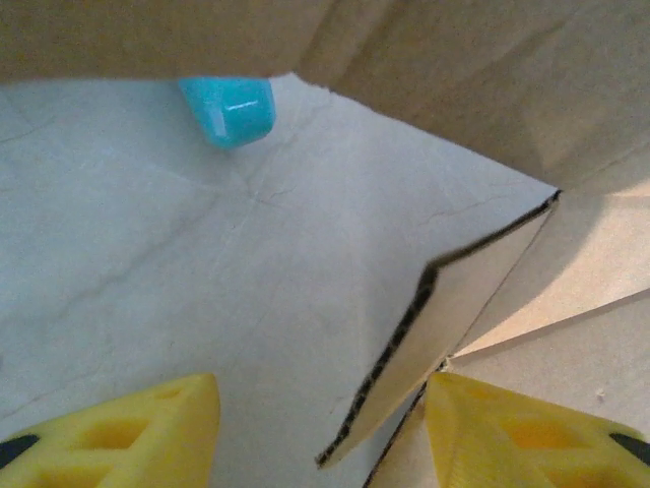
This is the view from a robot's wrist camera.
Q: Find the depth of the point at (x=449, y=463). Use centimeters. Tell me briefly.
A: The point at (x=449, y=463) is at a depth of 8.2 cm.
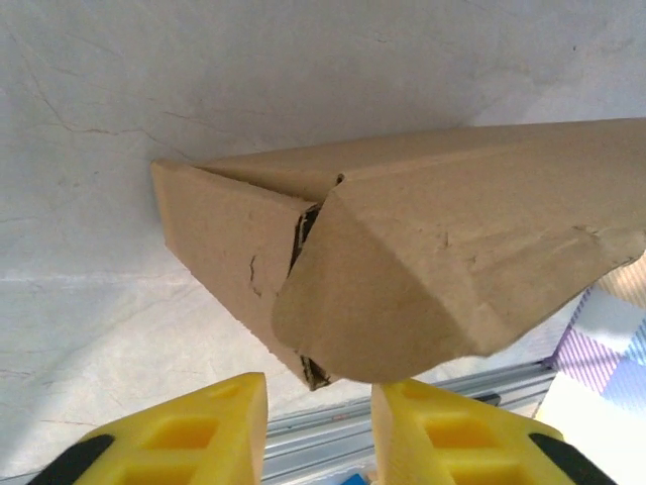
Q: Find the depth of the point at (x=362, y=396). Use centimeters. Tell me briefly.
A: The point at (x=362, y=396) is at a depth of 43.4 cm.
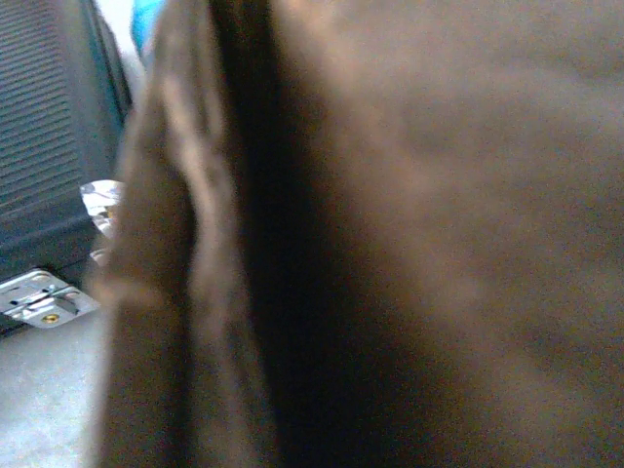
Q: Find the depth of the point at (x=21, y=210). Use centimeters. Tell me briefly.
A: The point at (x=21, y=210) is at a depth of 13.3 cm.
